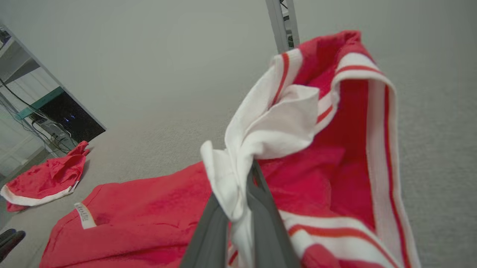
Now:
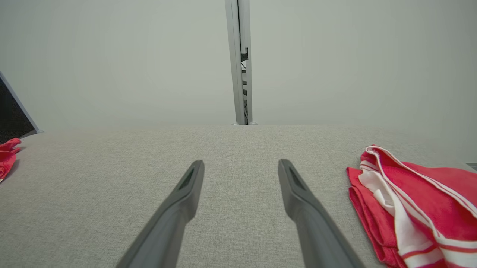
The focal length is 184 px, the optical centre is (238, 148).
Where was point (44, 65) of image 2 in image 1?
[91, 68]
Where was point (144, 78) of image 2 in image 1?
[177, 54]
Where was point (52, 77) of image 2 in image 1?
[100, 78]
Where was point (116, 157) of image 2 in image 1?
[166, 143]
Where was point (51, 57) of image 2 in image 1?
[93, 59]
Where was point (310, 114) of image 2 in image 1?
[384, 44]
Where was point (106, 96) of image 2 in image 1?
[149, 84]
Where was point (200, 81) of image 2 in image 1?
[235, 40]
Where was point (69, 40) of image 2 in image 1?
[102, 36]
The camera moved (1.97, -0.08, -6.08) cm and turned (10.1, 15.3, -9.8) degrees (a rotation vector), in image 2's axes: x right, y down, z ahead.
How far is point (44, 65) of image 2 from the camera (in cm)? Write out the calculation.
In image 1: (91, 68)
Lens distortion: too large to triangulate
Depth by eye ≈ 67.6 cm
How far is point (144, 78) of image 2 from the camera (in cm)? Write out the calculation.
In image 1: (177, 54)
Lens distortion: small
With the camera's turn undone = (177, 54) rotated by (-10.1, -15.3, 9.8) degrees = (140, 70)
Shift in y = 70 − 78 = -8 px, too small to triangulate
Depth by eye ≈ 67.3 cm
